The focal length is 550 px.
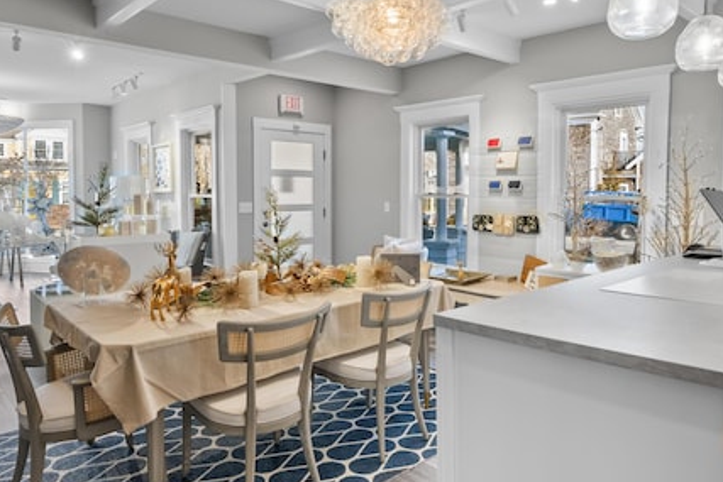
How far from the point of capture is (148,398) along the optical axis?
7.09 ft

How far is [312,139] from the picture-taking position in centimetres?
649

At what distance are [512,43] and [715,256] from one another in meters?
2.84

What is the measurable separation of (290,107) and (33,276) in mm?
4944

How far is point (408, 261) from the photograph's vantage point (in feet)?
10.8

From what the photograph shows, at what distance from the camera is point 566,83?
431cm

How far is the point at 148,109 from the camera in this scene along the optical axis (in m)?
7.64

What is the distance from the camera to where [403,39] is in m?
2.81

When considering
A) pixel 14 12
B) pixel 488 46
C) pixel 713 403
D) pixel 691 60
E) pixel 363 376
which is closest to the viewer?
pixel 713 403

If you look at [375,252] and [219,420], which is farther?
[375,252]

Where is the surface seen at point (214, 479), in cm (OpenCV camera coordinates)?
(-65, 107, 259)

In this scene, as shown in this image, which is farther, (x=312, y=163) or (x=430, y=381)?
(x=312, y=163)

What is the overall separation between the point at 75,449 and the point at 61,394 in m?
0.76

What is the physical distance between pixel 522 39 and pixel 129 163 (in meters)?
6.24

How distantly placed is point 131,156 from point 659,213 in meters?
7.31

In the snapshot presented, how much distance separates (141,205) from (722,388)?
8019mm

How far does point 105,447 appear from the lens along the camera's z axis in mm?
2955

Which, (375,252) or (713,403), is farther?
(375,252)

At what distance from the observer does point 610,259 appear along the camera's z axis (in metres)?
3.78

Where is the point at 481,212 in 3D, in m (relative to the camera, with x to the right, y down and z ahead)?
(1.15, -0.28, 5.12)

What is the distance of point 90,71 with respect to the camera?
6.37 meters

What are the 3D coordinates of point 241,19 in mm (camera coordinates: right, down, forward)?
(-926, -1730, 4230)

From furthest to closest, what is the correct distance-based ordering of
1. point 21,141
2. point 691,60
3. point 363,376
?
point 21,141 → point 363,376 → point 691,60
